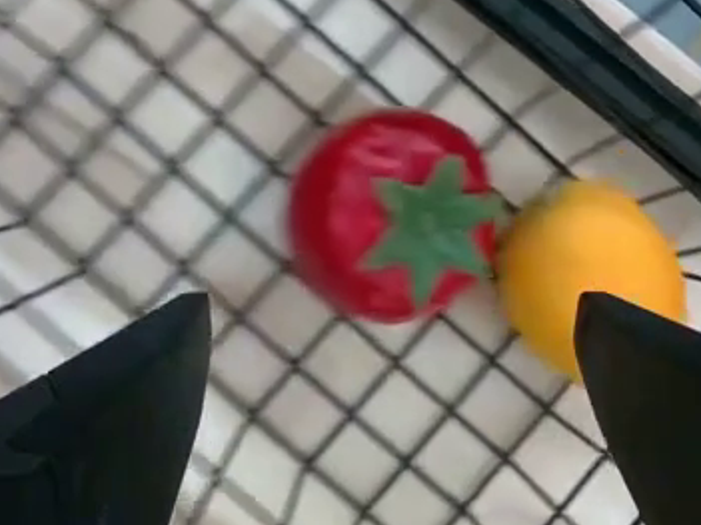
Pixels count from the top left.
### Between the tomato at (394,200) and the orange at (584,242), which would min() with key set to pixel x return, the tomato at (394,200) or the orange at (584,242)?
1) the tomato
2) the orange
1

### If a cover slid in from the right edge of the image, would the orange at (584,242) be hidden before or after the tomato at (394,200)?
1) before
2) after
1

